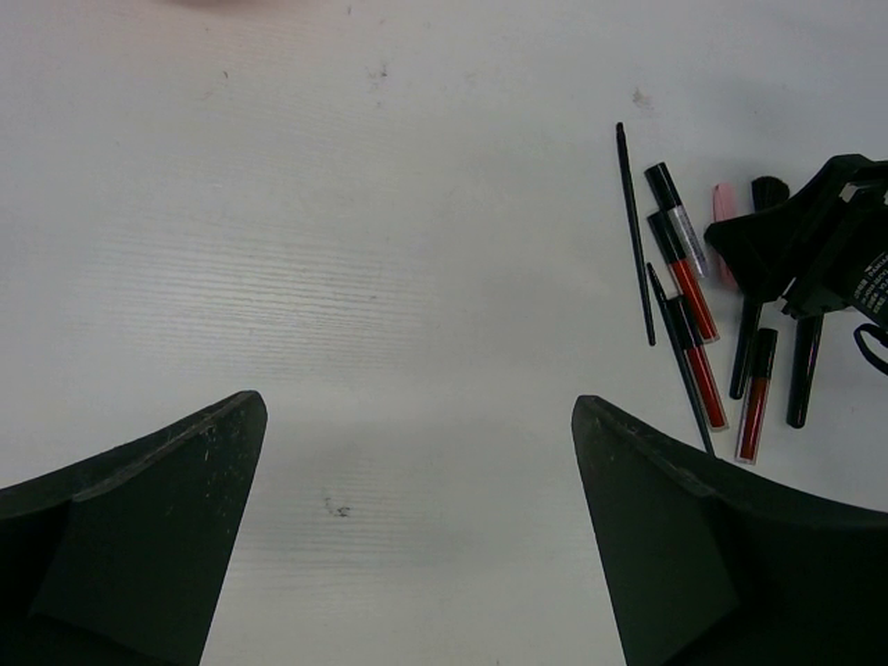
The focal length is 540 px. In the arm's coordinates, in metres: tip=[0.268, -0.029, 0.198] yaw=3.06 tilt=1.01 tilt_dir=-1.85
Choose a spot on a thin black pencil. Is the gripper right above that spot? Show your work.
Thin black pencil: at (620, 132)
Going straight down, the gripper lands at: (338, 396)
Gap right in the image ≈ 0.194 m
Gap up in the image ≈ 0.189 m
Image right, in the arm's axes = (cos(yaw), sin(yaw)) = (cos(3.06), sin(3.06)) = (-0.997, 0.082)
Image up, in the arm's axes = (-sin(yaw), cos(yaw)) = (-0.082, -0.997)
Move = gap right × image right + gap up × image up = 0.194 × (-0.997, 0.082) + 0.189 × (-0.082, -0.997) = (-0.209, -0.173) m
New position = tip + move = (0.268, -0.029) + (-0.209, -0.173) = (0.059, -0.202) m
Length of the move = √((-0.209)² + (-0.173)²) = 0.271 m
Lined up (within 0.02 m)? 0.271 ≥ 0.02, so no
